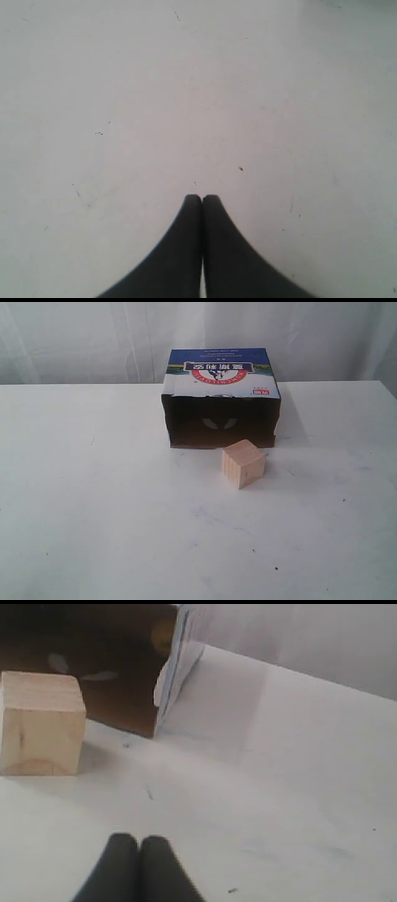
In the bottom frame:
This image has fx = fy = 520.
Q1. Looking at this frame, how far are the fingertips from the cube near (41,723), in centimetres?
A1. ~27.2 cm

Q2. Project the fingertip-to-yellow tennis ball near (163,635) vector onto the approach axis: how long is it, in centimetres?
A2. ~33.0 cm

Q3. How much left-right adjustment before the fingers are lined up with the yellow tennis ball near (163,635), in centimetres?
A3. right: 2.5 cm

